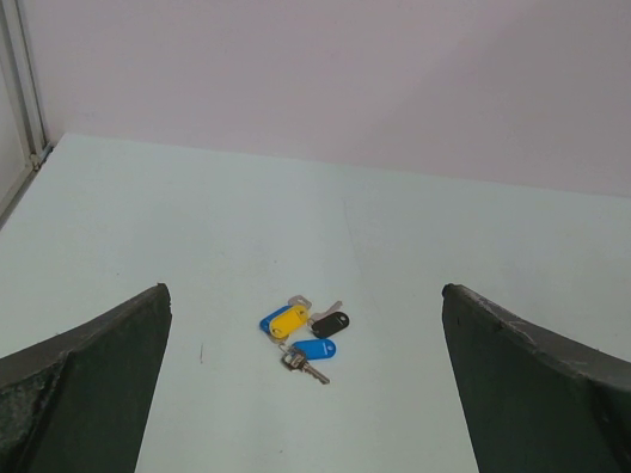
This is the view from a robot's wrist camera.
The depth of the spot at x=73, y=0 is 0.592 m.
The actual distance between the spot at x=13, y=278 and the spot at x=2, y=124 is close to 0.261 m.
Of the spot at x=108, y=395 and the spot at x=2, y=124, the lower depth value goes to the spot at x=108, y=395.
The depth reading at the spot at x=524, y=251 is 0.686 m.
